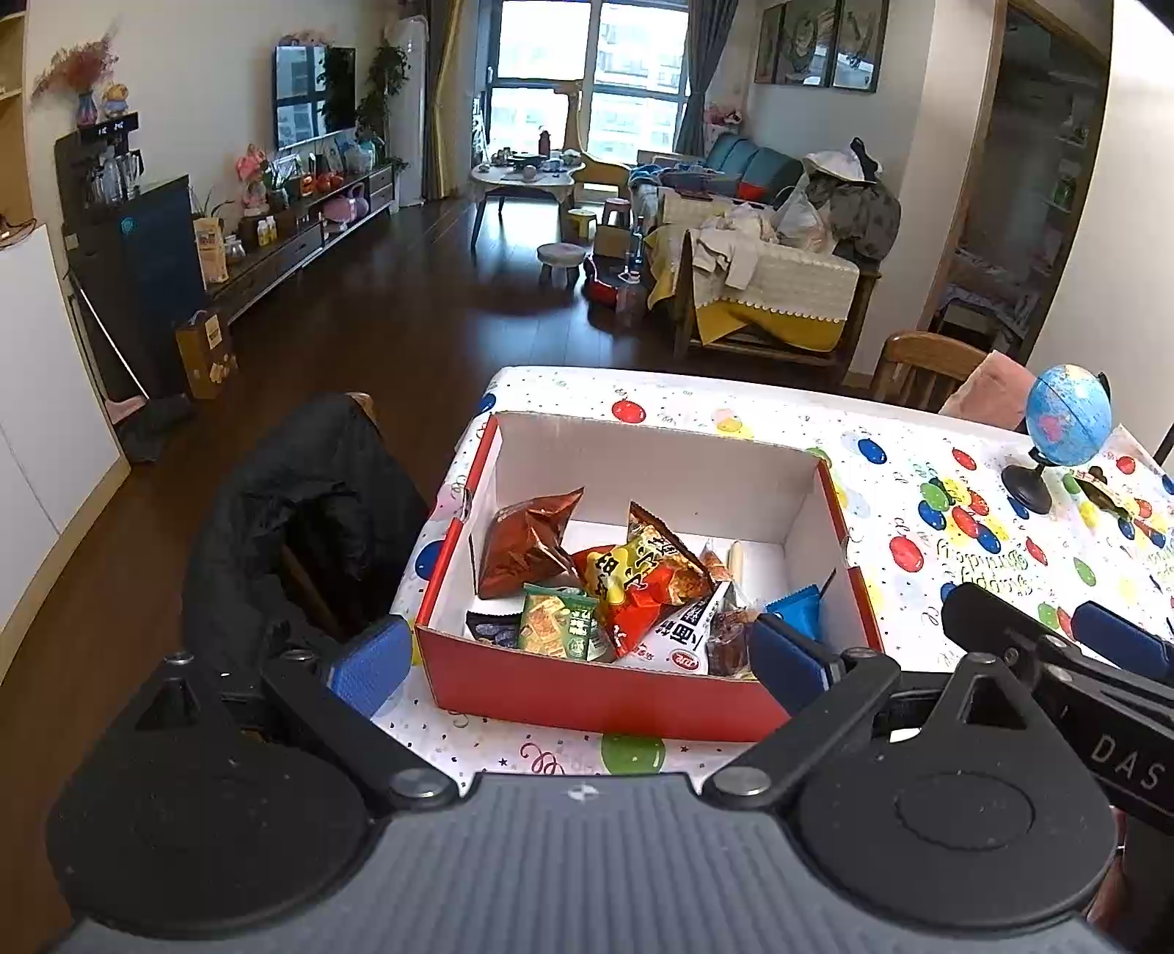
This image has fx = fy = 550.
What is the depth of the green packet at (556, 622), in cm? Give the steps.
Actual size ≈ 5.4 cm
Opposite edges: (521, 617), (598, 629)
Size in pixels = sqrt((598 - 521)^2 + (629 - 617)^2) = 78 px
Distance from the camera = focal length * actual size / size in pixels = 550 * 5.4 / 78 = 38.1 cm
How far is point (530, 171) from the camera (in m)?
3.073
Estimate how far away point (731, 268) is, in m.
1.877
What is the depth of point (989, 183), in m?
3.235
